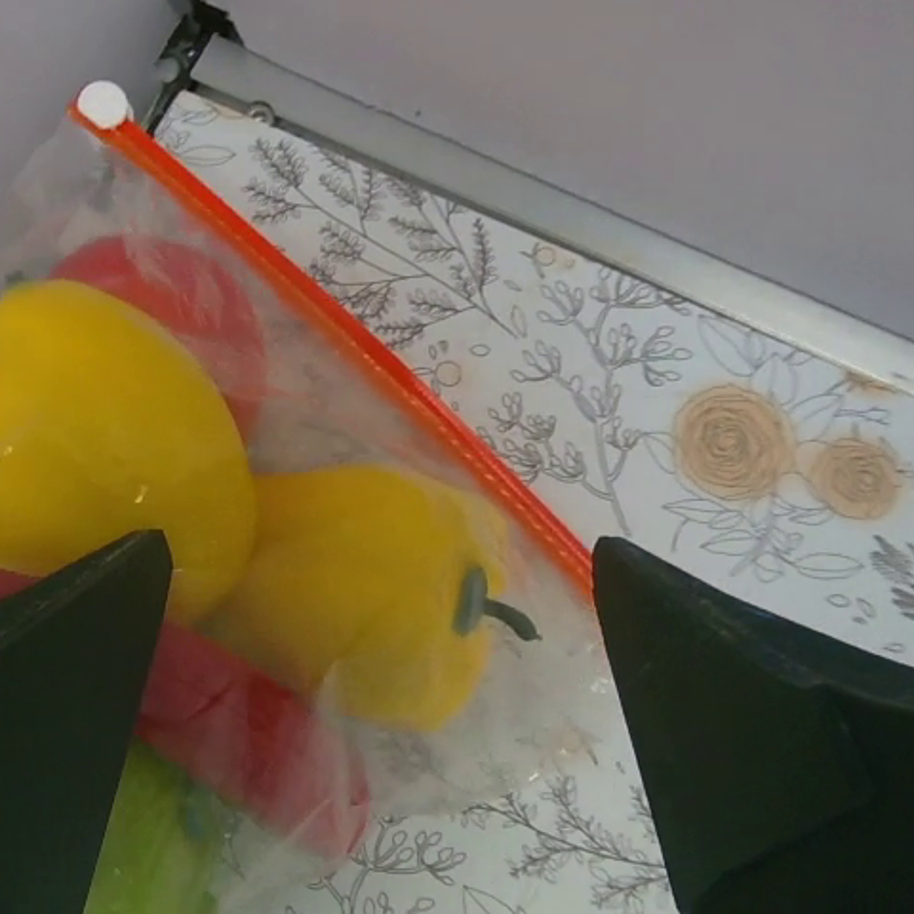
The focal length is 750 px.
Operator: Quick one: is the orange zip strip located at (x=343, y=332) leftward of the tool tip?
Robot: yes
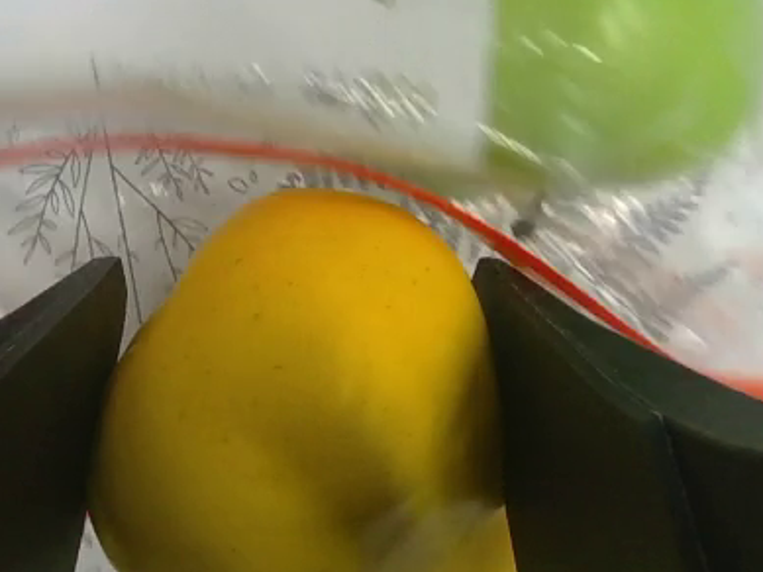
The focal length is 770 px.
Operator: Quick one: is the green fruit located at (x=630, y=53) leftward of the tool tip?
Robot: no
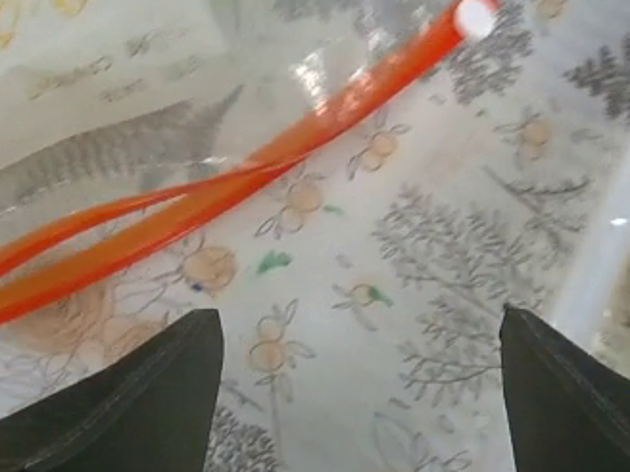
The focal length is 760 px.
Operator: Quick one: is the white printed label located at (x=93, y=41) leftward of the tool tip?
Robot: yes
